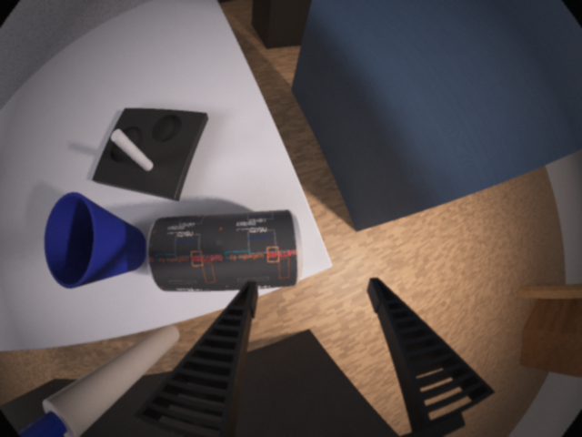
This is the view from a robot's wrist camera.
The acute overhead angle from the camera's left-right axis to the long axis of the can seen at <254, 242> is 5°.
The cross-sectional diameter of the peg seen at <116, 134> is 1.1 cm.
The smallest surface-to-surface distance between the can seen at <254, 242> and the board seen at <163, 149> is 2.8 cm.
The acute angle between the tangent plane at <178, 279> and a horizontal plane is 38°.
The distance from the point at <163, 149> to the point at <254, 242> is 16.0 cm.
